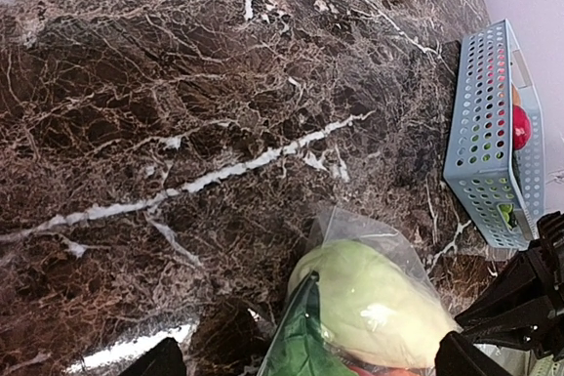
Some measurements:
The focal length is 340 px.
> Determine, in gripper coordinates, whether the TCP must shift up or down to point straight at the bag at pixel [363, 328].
Down
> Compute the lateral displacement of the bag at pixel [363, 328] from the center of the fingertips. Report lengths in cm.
Right: 2.7 cm
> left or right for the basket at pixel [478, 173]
Right
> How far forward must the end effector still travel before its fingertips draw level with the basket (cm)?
22.2 cm
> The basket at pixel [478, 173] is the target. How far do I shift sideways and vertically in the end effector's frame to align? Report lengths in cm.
Right: 17.3 cm, down: 3.2 cm
